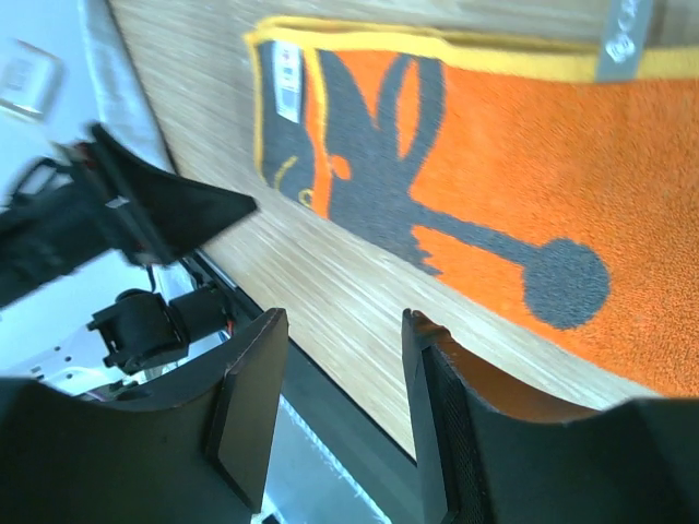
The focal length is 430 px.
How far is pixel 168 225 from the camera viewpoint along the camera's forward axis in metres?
0.29

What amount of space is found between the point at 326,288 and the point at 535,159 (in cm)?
21.9

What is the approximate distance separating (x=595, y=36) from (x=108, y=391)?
52.0 centimetres

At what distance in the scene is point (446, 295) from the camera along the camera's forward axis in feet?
0.86

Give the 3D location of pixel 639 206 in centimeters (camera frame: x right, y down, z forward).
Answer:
(11.1, -2.1, 16.3)

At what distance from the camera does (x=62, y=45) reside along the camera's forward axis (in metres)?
0.57

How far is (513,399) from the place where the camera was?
0.07m

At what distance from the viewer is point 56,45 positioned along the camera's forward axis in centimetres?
56.6

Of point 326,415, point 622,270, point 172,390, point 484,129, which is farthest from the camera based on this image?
point 326,415

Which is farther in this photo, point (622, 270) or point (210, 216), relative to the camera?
point (210, 216)

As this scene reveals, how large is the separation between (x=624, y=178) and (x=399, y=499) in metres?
0.35

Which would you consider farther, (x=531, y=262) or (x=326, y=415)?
(x=326, y=415)

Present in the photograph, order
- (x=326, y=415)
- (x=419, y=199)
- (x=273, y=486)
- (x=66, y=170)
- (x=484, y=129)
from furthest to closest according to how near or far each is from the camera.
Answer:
(x=273, y=486) > (x=326, y=415) > (x=66, y=170) > (x=419, y=199) > (x=484, y=129)

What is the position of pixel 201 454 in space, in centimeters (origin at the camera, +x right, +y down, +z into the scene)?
(-2.3, 3.0, 6.5)

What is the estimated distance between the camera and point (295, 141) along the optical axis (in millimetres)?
314

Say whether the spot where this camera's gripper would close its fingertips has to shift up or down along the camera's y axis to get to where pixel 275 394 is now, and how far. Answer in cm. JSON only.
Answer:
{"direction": "down", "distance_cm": 2.2}

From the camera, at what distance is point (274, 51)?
0.963ft

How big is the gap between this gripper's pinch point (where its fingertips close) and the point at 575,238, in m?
0.11

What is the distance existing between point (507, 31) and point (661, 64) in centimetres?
6.1

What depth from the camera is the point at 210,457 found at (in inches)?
2.73

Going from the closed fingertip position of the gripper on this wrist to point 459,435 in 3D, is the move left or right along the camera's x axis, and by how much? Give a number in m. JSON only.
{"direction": "right", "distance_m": 0.022}

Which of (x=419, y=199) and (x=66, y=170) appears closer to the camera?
(x=419, y=199)

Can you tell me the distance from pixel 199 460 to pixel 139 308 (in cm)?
47.8

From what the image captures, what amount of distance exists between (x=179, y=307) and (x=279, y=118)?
12.05 inches

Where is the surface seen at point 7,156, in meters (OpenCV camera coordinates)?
(-0.481, -0.147, 0.592)

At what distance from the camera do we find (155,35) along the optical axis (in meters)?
0.46

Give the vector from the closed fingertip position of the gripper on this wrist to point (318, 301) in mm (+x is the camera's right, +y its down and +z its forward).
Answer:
(-27, 18, 237)
